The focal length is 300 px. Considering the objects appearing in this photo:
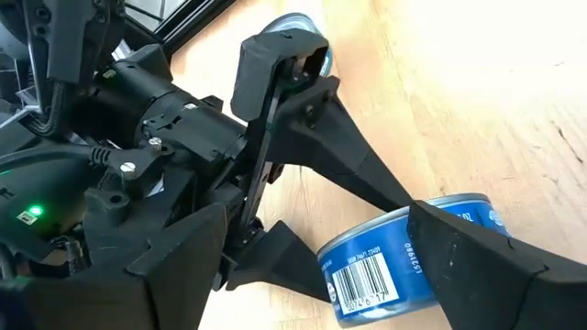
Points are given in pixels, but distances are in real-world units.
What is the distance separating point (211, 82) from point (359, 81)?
0.698 ft

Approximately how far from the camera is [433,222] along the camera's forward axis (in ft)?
0.30

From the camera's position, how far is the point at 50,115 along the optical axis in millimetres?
137

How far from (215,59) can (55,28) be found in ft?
0.92

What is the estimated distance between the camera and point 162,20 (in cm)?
47.0

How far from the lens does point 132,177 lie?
11.0 centimetres

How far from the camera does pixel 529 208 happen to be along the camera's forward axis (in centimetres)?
15.5

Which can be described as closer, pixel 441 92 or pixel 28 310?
pixel 28 310

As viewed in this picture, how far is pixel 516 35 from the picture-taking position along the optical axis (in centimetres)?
18.5

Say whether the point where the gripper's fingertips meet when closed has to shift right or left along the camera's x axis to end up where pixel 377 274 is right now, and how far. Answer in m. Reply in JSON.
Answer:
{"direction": "right", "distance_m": 0.021}

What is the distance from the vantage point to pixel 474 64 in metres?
0.20

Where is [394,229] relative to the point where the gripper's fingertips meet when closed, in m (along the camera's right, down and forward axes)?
(0.028, 0.006, 0.001)

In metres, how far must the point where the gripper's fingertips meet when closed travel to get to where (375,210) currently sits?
0.11

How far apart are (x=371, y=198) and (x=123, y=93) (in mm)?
136

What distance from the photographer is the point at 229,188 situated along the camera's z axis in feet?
0.47

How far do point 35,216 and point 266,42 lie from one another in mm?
119

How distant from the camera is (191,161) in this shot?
0.14 meters

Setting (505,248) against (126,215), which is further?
(126,215)

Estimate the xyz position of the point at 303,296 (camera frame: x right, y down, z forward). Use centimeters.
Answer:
(0.9, 9.6, 21.6)

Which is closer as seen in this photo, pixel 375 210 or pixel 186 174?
pixel 186 174

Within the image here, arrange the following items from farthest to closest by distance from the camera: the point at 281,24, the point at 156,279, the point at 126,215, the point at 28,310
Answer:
the point at 281,24 > the point at 126,215 > the point at 156,279 > the point at 28,310

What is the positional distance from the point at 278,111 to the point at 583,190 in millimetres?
155

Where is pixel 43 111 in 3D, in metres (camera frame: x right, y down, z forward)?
(-0.115, -0.025, 0.137)

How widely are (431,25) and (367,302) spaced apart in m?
0.21

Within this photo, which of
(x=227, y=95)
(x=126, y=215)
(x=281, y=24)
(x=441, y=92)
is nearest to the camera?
(x=126, y=215)

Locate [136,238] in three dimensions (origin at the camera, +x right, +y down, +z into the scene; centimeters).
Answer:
(-5.6, 2.7, 10.7)

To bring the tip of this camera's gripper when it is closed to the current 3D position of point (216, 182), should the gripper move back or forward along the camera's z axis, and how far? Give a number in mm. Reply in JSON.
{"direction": "forward", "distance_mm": 31}
